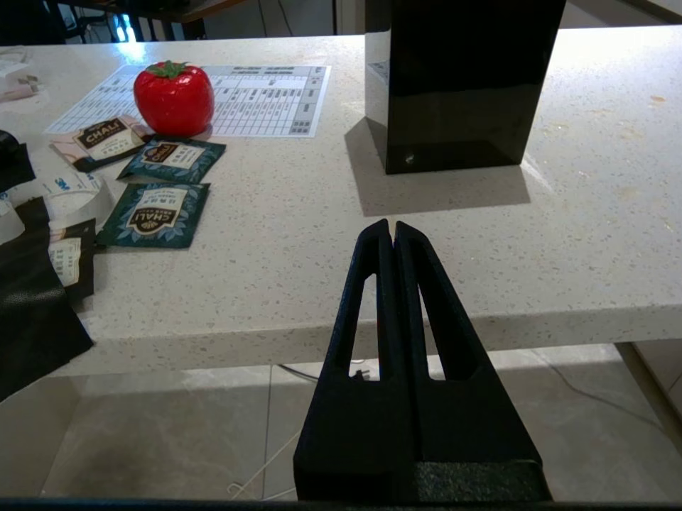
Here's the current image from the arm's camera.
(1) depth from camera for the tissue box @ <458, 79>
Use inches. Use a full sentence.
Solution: Relative to the camera, the tissue box @ <458, 79> sits at a depth of 14.8 in.
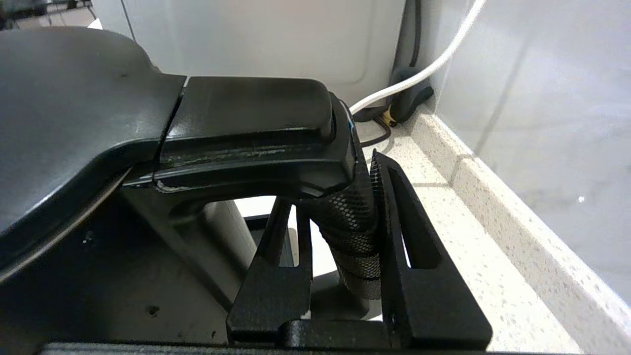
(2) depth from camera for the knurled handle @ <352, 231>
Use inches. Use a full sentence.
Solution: Relative to the camera, the knurled handle @ <352, 231> sits at a depth of 3.9 in.
